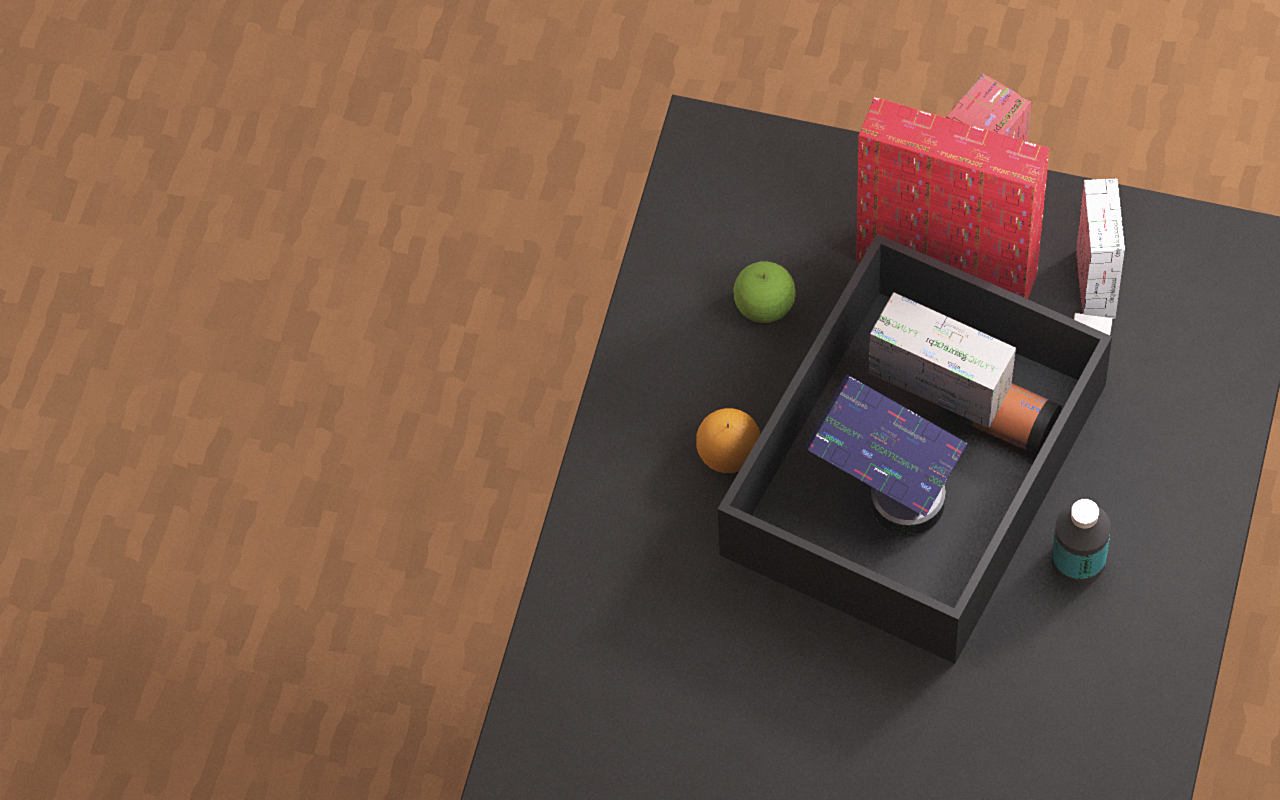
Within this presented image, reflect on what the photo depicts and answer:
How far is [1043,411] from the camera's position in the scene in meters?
4.693

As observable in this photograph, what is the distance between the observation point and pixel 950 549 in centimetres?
468.6

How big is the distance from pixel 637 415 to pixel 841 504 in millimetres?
265

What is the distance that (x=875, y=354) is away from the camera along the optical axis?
4.671 m

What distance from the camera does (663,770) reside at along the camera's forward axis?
4.574 metres

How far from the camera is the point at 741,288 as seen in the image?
4.795 metres

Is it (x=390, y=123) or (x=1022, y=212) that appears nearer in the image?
(x=1022, y=212)

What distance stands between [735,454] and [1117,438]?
448 millimetres

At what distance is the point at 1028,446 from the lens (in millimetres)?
4704

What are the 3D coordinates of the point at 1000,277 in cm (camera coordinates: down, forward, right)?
(-14.3, 477.8, 42.1)

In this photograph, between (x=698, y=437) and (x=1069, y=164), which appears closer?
(x=698, y=437)

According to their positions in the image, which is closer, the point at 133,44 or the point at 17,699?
the point at 17,699

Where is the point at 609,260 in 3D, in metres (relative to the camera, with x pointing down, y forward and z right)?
(-0.197, 5.783, -0.043)

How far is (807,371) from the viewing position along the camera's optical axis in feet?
15.324

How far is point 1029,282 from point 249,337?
1379 millimetres

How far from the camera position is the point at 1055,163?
5.830m

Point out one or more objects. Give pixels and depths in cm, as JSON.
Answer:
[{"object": "box", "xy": [952, 193], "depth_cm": 465.3}]

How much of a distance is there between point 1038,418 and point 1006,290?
0.152 metres
